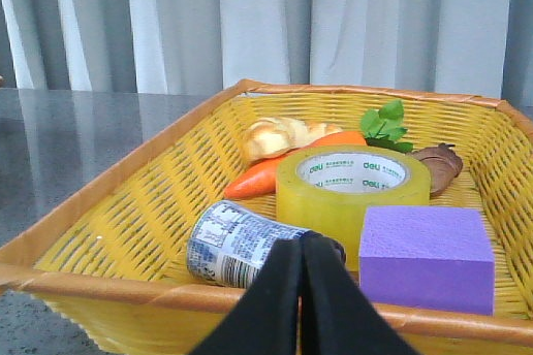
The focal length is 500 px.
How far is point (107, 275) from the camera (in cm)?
28.0
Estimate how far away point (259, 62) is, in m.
0.753
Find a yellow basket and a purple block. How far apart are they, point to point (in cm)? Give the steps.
Yellow basket: pixel (108, 216), depth ≈ 29.2 cm
Purple block: pixel (427, 241), depth ≈ 25.0 cm
Offset across the image ≈ 17.3 cm
Depth offset = 29.2 − 25.0 = 4.2 cm
Distance = √(offset across the image² + depth offset²) = √(17.3² + 4.2²) = 17.8 cm
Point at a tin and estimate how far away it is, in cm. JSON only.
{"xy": [238, 244], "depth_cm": 28.7}
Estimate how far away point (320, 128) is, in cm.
49.4
